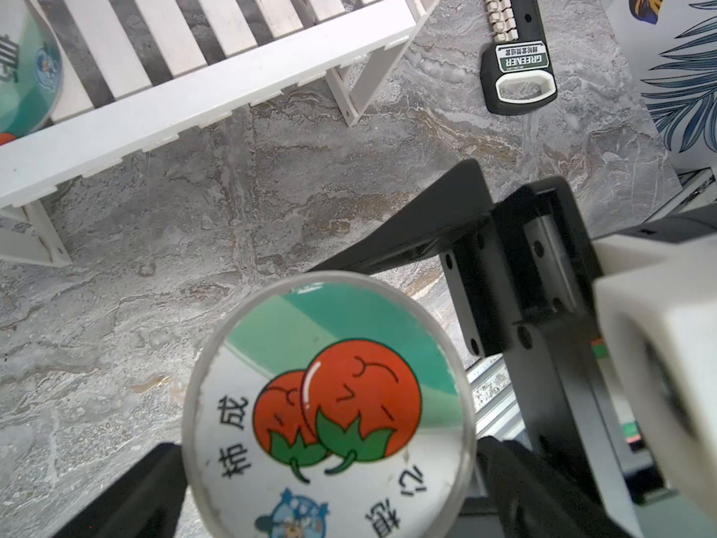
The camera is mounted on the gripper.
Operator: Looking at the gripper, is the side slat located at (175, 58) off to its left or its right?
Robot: Left.
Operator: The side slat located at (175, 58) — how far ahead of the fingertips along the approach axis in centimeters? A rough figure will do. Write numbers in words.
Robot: Fifteen centimetres.
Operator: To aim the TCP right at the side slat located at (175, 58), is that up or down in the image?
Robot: Up.
